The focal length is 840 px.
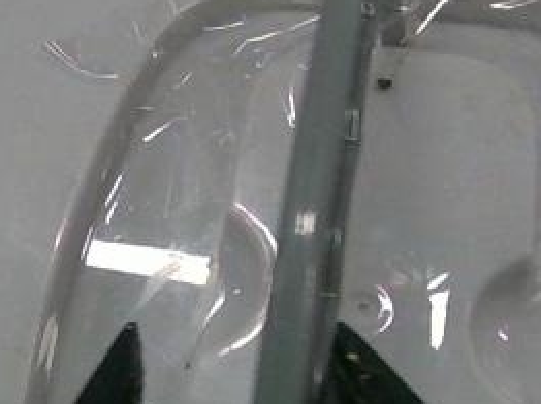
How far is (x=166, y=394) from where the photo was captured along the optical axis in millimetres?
123

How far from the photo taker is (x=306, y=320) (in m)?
0.08

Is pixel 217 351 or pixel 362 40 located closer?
pixel 362 40

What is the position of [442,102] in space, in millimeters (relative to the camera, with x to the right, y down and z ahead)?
(28, -17, 142)

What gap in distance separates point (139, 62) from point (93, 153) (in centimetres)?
2.1

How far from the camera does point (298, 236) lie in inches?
3.31

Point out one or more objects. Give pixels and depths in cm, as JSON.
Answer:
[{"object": "grey handle", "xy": [323, 215], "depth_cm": 8.5}]

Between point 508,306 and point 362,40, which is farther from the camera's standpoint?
point 508,306

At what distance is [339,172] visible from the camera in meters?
0.09

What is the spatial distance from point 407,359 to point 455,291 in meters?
0.01

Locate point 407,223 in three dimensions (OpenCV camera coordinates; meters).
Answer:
(0.021, 0.003, 0.132)

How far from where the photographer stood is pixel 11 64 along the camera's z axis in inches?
5.96

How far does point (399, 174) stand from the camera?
0.14m

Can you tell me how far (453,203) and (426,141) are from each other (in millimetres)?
11

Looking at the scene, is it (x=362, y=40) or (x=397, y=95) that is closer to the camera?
(x=362, y=40)

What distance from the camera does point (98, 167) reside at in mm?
140

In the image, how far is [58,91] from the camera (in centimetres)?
14.8
